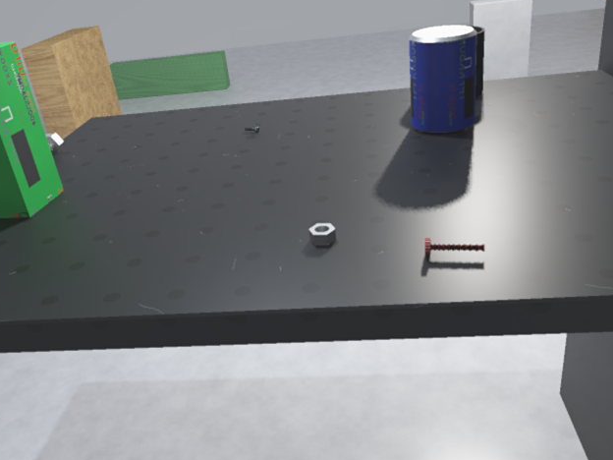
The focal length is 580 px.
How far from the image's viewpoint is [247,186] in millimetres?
611

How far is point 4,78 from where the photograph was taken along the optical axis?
0.564 m

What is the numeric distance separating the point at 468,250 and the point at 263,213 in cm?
19.6

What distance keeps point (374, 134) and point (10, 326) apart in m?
0.454

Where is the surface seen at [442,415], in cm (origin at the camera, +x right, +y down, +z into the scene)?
(26.1, 35.6, 113.0)

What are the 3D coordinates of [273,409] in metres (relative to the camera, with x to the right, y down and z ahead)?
(-0.067, 0.365, 1.189)

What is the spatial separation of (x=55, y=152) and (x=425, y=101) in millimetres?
492

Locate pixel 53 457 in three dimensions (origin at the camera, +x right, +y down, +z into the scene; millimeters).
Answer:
(-496, 446, 1135)

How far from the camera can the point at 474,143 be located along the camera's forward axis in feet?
2.126

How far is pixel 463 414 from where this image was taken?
1127 mm

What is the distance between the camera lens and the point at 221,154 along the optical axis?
707 mm

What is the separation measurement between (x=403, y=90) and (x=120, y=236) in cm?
50.4

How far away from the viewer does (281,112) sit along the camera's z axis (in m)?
0.840

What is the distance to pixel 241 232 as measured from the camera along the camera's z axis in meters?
0.518

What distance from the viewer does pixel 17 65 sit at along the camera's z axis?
583 millimetres

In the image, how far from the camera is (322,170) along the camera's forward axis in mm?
626

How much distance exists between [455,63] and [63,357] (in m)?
1.191
